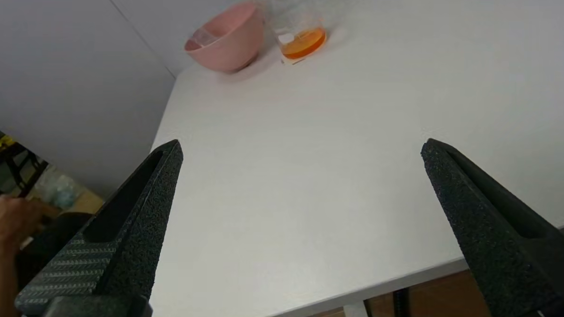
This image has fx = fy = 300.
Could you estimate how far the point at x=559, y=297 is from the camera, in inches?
That's 2.4 in.
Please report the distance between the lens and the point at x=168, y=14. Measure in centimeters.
Roughly 62.1 cm from the viewpoint.
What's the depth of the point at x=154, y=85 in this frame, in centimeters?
Somewhere near 71.5 cm.
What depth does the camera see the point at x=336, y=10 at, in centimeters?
Maybe 49.9 cm.
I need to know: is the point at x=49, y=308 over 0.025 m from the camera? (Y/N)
Y.
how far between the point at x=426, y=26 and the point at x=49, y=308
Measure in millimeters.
Straight line: 420 mm.
